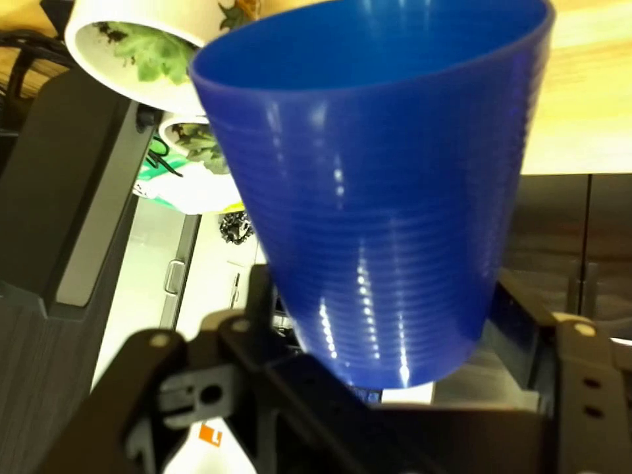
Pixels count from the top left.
What is the depth value of the cup at (376, 197)? [cm] 9.1 centimetres
What's the range from the camera to the spot at (126, 186)? [cm] 29.5 centimetres
Which sits further from the lens, the spot at (279, 113) or the spot at (440, 285)? the spot at (440, 285)
Which is closer to where the photo was taken from, the spot at (50, 52) or the spot at (69, 326)? the spot at (50, 52)
depth of the spot at (155, 340)
[cm] 10.8 centimetres
How far apart are the spot at (440, 285) and the cup at (376, 197) in real space, point to point? [cm] 3.3 centimetres
